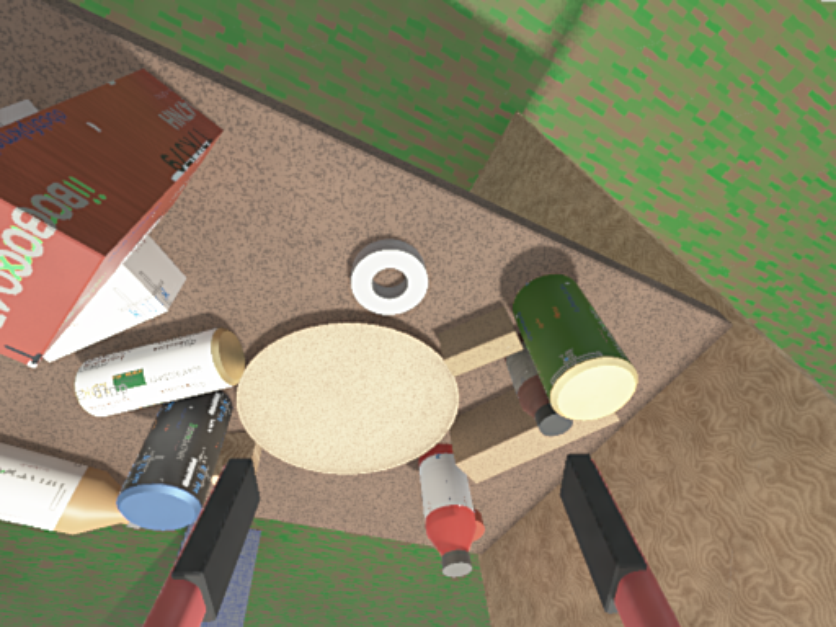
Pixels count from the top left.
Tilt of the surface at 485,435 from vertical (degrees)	0
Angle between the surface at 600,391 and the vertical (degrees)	90
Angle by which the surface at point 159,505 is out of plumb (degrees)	90
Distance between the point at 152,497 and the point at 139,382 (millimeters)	94
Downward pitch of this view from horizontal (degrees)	53
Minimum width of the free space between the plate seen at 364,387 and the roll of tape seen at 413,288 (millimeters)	15
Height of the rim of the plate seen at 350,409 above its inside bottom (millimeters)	15
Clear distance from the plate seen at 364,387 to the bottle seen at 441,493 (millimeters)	14
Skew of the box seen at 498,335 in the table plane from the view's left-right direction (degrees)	25
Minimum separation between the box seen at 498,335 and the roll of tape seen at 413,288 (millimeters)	54
